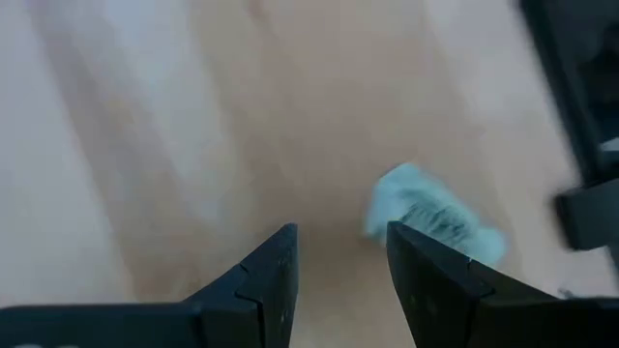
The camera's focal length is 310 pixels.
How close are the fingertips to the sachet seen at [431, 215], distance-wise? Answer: Around 40 millimeters.
